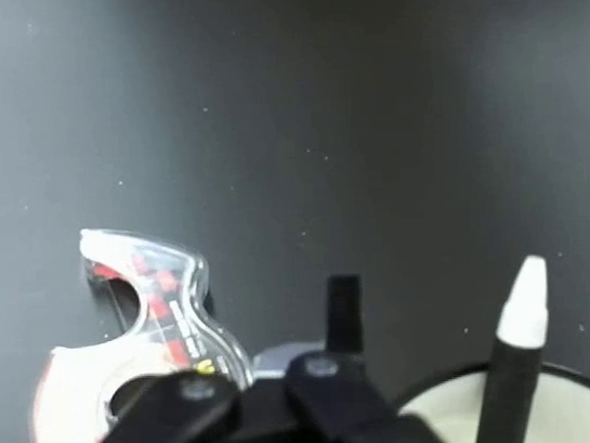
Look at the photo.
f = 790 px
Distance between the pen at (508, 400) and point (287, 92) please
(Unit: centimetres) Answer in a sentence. My estimate is 18.5 cm.
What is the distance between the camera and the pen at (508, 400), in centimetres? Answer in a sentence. I'd say 16.9 cm.
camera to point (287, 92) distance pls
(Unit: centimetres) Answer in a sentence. Its depth is about 32.2 cm.
